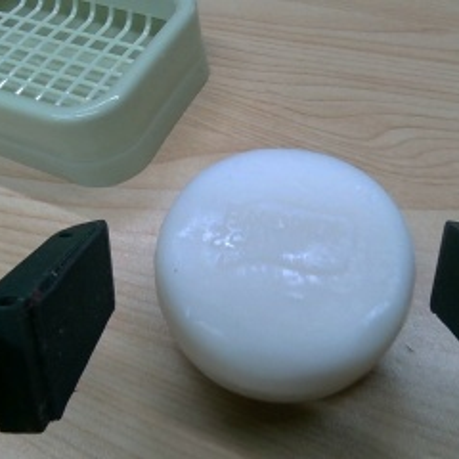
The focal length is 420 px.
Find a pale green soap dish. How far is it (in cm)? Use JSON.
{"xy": [39, 79], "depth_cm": 17.1}
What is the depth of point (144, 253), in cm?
14.1
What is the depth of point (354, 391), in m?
0.12
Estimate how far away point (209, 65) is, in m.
0.19
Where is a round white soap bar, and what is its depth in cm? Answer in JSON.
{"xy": [284, 268], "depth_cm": 9.6}
